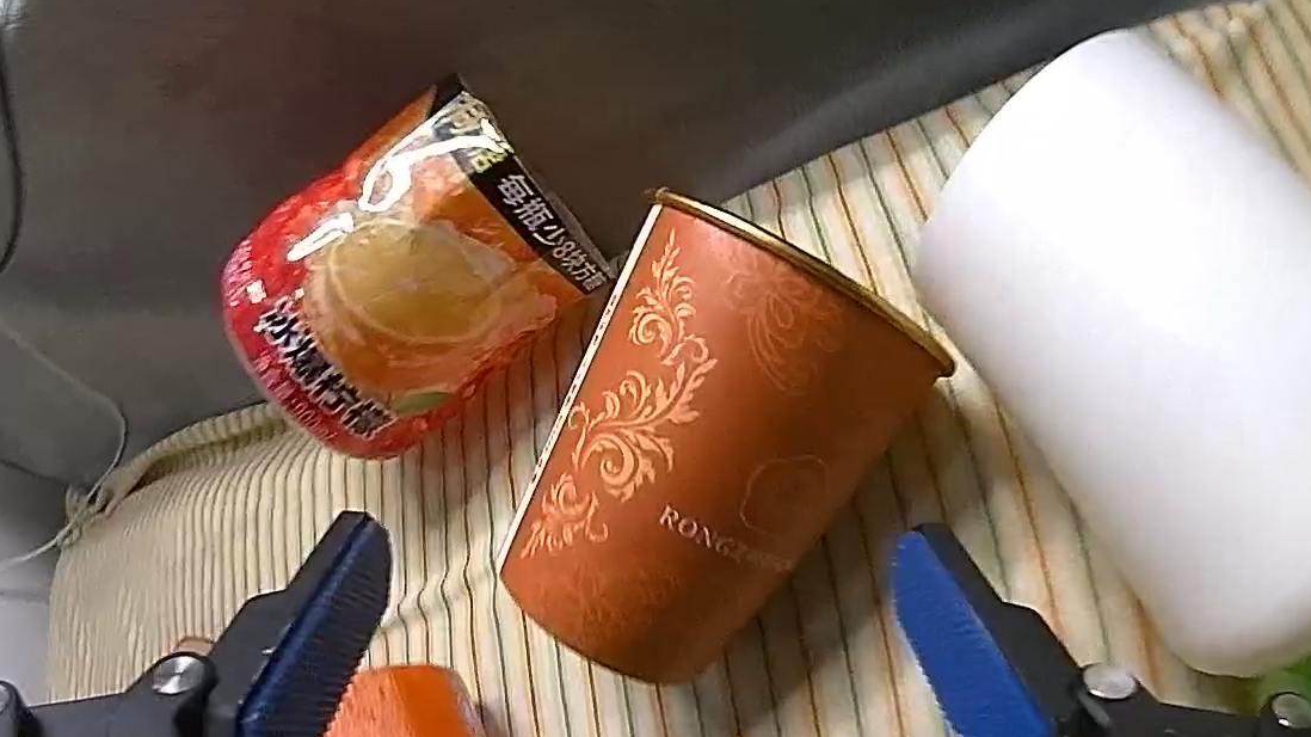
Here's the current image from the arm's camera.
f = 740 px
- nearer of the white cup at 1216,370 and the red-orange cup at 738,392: the white cup
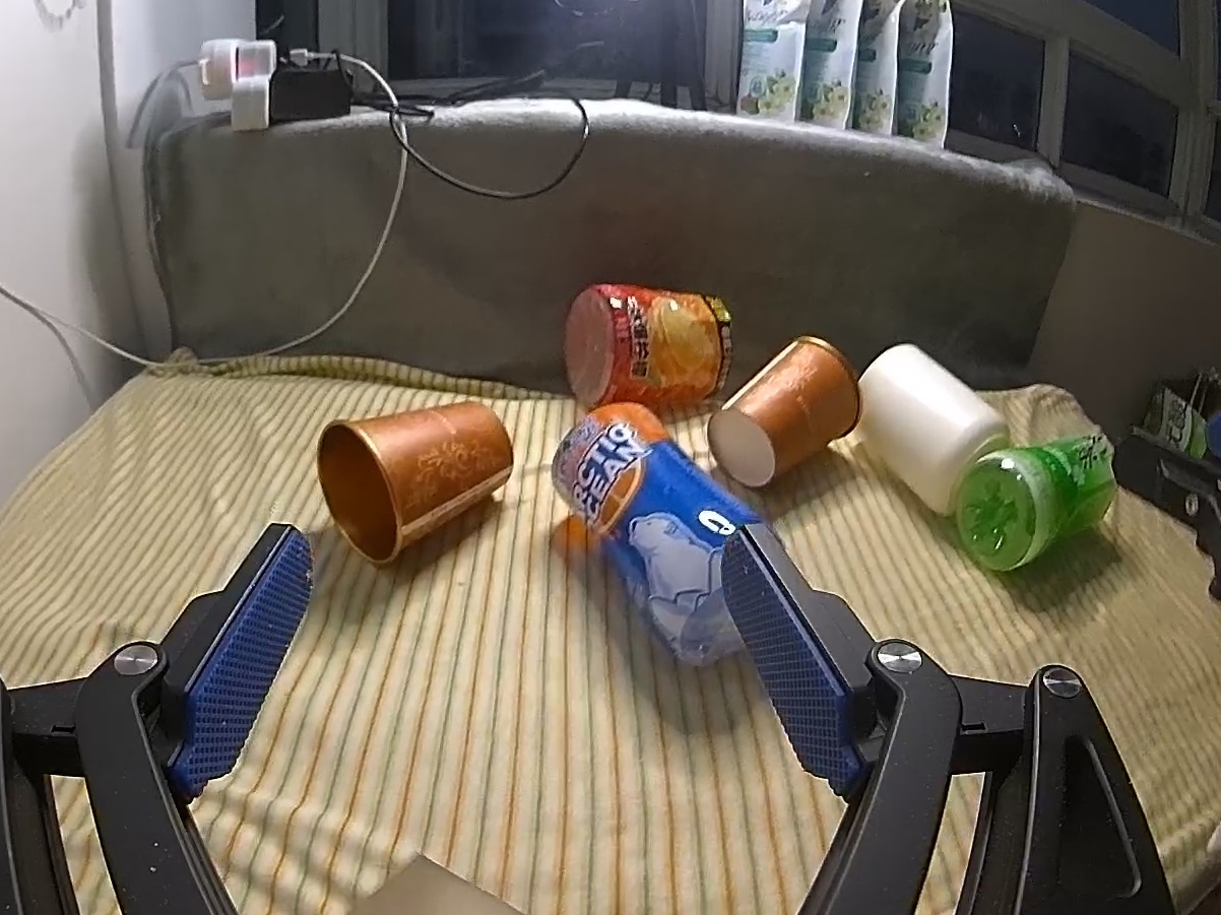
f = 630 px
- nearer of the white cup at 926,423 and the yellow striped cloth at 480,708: the yellow striped cloth
